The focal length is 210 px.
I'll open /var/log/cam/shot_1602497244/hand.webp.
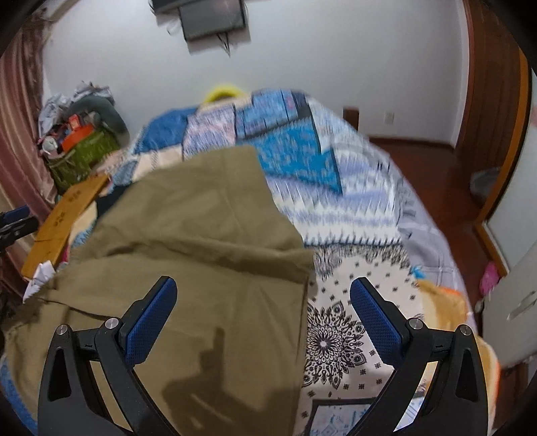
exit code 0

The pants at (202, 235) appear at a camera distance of 21.3 centimetres.
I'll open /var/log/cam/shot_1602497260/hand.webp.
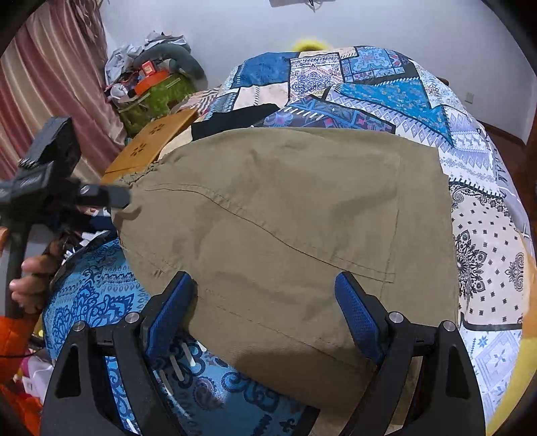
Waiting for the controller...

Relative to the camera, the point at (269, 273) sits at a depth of 11.8 centimetres.
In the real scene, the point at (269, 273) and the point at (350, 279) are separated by 4.6 centimetres, point to point.
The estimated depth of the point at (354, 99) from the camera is 28.6 centimetres.
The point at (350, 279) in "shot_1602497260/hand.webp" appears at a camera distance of 9.8 centimetres.
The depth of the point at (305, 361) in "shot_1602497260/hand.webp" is 8.1 centimetres.
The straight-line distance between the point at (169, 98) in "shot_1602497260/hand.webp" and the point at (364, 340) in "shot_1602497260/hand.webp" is 168.8 centimetres.
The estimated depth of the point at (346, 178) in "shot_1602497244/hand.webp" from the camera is 36.2 centimetres.
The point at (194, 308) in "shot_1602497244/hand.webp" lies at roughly 16.8 centimetres from the camera.
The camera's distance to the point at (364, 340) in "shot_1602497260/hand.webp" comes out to 6.8 centimetres.
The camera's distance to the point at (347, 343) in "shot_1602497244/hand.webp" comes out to 18.2 centimetres.
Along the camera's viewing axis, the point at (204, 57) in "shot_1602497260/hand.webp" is 120.8 centimetres out.
